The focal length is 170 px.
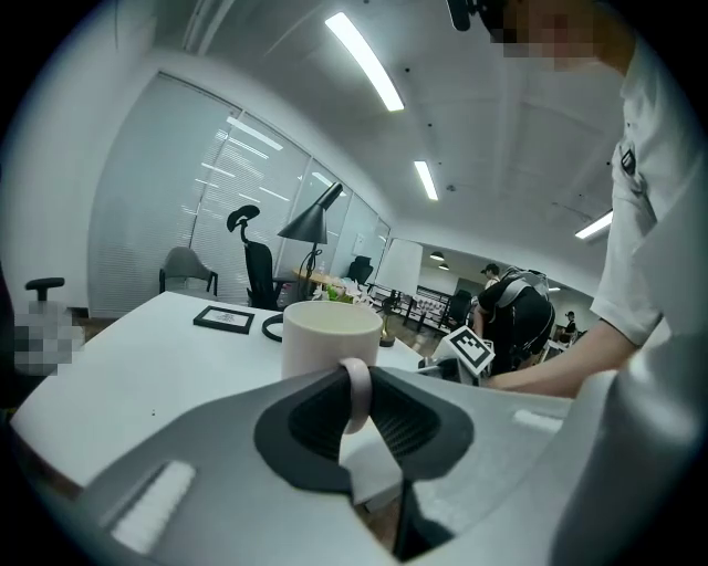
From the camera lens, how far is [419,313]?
3540mm

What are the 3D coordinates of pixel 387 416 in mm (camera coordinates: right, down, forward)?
(19, 79, 84)

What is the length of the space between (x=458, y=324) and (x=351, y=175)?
3.56 metres

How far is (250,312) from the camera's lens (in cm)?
51.1

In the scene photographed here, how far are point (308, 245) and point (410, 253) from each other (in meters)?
2.23

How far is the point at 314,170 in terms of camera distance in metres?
2.15

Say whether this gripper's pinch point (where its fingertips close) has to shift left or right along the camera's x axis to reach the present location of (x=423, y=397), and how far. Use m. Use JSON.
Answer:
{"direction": "right", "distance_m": 0.023}

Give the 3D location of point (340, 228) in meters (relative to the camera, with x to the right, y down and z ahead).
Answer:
(-0.288, -1.019, 2.939)

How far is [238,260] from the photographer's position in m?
1.71

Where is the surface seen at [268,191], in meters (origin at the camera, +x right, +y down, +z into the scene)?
(-1.073, -1.134, 1.755)

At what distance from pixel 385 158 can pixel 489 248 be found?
2.95 meters

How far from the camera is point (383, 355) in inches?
19.95

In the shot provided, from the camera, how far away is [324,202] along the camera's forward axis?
48.8 centimetres

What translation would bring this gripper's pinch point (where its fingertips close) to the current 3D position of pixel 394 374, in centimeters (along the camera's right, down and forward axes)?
(1.5, 0.0, -1.9)

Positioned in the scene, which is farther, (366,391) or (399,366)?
(399,366)

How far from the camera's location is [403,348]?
602 millimetres

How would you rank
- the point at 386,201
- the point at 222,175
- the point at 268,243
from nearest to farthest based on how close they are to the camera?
1. the point at 222,175
2. the point at 268,243
3. the point at 386,201

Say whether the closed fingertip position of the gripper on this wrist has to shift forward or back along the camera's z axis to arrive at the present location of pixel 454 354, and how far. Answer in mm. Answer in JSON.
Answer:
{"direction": "forward", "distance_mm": 77}

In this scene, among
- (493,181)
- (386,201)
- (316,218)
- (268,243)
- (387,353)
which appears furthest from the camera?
(386,201)

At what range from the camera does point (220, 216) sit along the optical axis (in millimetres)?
1418

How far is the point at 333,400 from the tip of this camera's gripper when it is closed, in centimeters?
3.7

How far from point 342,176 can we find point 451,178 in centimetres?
212.4

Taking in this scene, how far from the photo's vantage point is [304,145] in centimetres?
186.8

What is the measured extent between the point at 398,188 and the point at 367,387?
4363mm

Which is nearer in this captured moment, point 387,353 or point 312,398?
point 312,398

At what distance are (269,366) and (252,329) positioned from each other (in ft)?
0.53

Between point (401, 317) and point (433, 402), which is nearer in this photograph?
point (433, 402)
